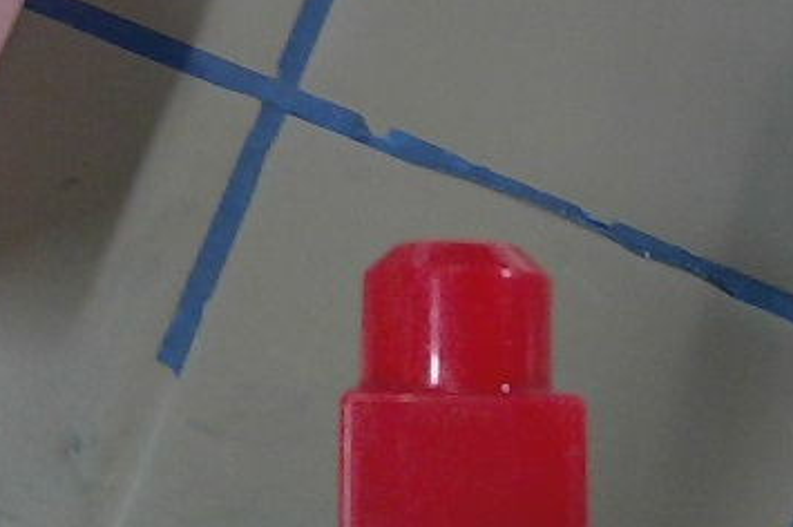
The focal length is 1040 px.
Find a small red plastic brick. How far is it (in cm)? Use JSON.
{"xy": [461, 443], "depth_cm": 13.2}
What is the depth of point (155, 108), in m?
0.369
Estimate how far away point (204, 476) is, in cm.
36.0
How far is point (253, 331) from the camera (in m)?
0.366
